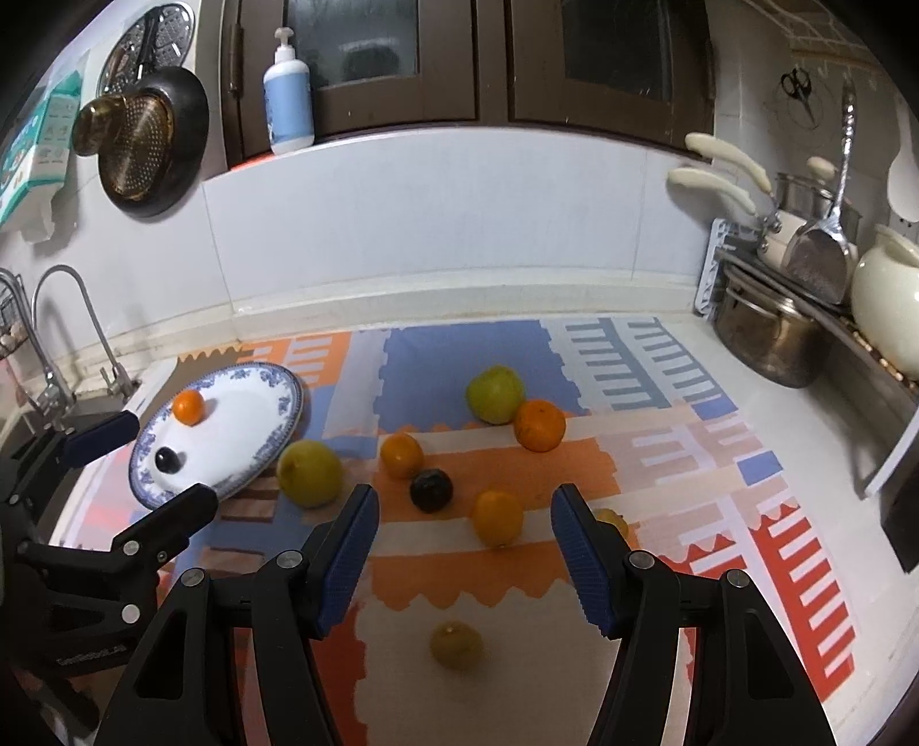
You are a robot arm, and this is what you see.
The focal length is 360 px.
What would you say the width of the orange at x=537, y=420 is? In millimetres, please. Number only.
40
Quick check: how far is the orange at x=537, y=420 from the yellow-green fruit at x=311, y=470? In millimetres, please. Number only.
164
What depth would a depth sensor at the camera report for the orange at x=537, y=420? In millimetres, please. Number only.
259
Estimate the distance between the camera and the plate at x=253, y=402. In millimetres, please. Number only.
324
